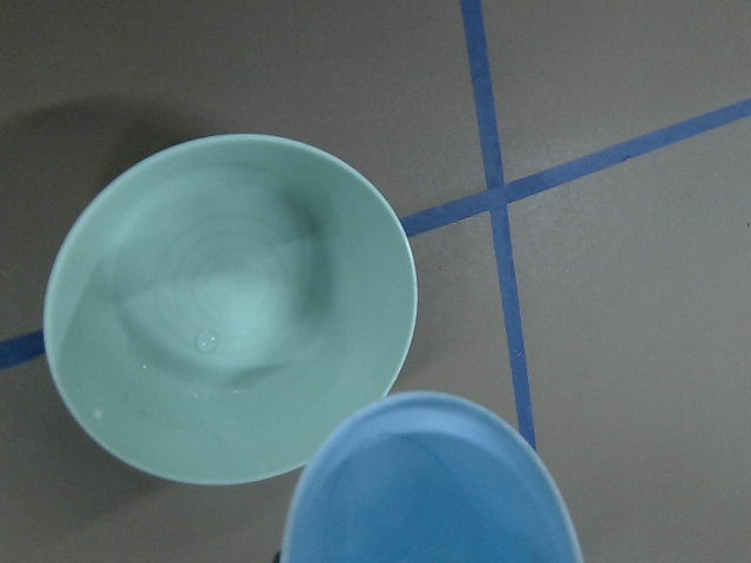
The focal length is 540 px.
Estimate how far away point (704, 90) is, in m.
0.295
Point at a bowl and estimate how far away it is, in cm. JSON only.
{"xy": [230, 302], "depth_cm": 21.2}
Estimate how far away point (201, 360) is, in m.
0.213
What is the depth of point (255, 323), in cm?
21.8
